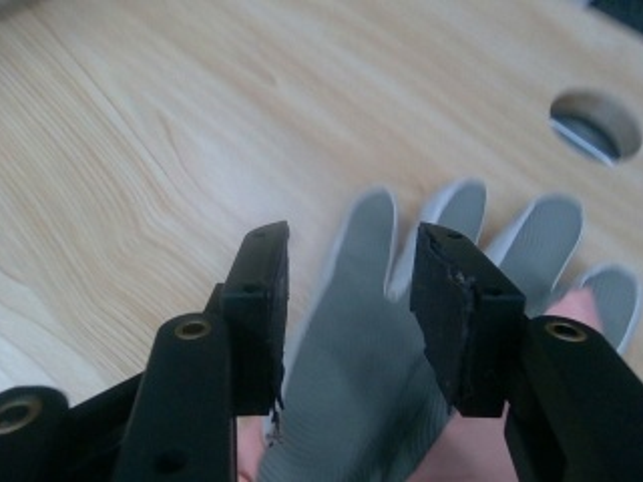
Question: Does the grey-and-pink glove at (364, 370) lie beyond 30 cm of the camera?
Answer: Nope

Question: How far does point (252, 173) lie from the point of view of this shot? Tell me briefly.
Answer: From the lens, point (252, 173) is about 20.7 cm away.

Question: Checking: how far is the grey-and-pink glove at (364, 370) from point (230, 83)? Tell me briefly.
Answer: Taking depth into account, the grey-and-pink glove at (364, 370) and point (230, 83) are 16.8 cm apart.

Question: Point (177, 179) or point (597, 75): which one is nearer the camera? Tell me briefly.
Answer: The nearer to the camera, of point (177, 179) and point (597, 75), is point (177, 179).

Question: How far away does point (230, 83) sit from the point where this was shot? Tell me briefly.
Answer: The distance from the camera to point (230, 83) is 23.1 cm.

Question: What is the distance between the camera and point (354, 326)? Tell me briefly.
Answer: The estimated depth of point (354, 326) from the camera is 14.6 cm.

